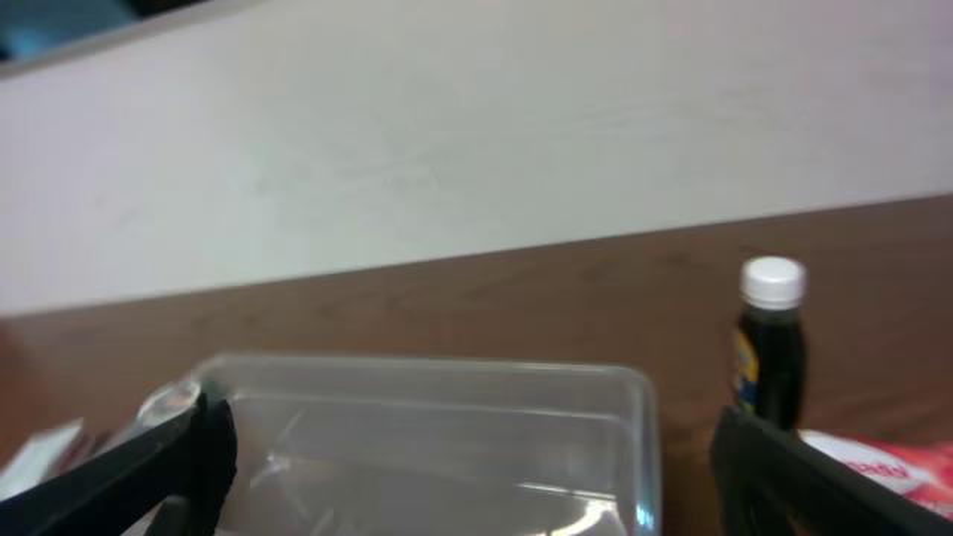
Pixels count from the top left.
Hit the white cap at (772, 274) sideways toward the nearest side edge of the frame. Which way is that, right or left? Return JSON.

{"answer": "right"}

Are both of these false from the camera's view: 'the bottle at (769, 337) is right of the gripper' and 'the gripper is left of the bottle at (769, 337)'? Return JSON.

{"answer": "no"}

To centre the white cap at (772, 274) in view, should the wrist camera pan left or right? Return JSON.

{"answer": "right"}

